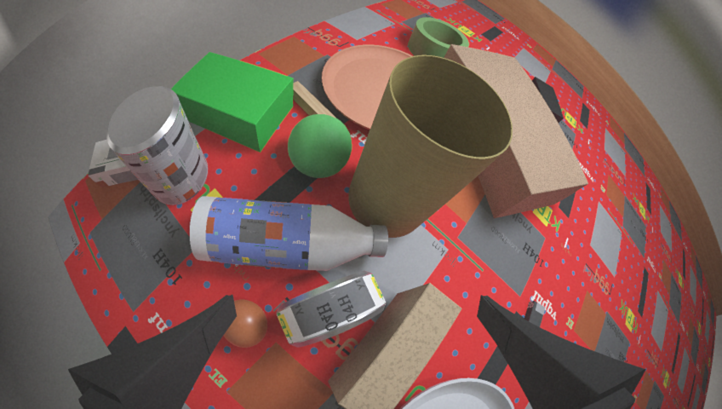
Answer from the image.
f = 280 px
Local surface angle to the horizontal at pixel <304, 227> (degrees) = 1°
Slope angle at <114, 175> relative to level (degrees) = 90°
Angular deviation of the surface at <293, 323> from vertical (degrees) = 40°
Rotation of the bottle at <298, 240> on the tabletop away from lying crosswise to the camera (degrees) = 0°
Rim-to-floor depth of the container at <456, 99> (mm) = 159 millimeters
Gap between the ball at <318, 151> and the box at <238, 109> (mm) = 32 millimeters
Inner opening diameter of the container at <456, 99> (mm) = 90 millimeters
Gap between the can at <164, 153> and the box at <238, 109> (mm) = 31 millimeters
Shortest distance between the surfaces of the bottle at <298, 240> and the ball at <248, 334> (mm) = 31 millimeters
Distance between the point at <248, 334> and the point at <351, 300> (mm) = 93 millimeters
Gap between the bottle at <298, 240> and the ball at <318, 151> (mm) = 34 millimeters
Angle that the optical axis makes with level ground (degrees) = 64°
